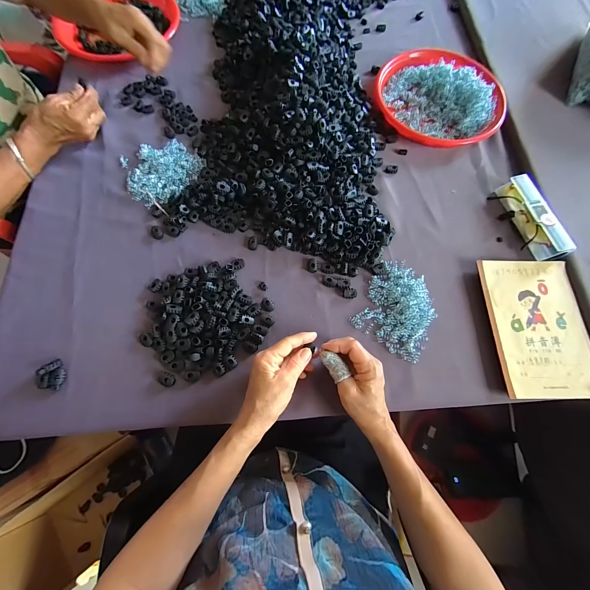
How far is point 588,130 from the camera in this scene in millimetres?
549

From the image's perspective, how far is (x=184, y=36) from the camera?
623 mm

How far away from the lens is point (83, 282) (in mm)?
428

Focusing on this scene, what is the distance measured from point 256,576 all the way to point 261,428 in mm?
115

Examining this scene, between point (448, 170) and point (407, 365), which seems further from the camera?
point (448, 170)

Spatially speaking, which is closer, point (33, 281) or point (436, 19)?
point (33, 281)

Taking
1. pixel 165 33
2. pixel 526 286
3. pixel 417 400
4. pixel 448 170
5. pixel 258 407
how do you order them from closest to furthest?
pixel 258 407 → pixel 417 400 → pixel 526 286 → pixel 448 170 → pixel 165 33

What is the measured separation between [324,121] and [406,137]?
0.596 ft

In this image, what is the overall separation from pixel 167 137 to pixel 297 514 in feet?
2.116

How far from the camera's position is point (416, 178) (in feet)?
1.661

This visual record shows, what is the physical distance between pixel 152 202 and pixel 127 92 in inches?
11.41

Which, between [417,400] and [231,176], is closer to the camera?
[417,400]

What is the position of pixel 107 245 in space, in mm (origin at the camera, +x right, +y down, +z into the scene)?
(-312, -83, 448)

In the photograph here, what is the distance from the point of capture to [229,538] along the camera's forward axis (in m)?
0.263

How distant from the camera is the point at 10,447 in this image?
2.029 ft

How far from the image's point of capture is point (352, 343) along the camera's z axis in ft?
1.107

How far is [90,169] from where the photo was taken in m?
0.496

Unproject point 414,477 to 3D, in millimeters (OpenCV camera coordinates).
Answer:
(137, 209, 309)

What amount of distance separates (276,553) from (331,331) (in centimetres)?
25.4

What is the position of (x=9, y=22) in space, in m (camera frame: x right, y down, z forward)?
(-0.883, -0.842, 0.835)

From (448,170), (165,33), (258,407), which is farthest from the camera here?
(165,33)

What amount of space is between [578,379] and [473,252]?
9.13 inches

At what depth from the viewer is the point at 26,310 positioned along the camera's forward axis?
16.07 inches
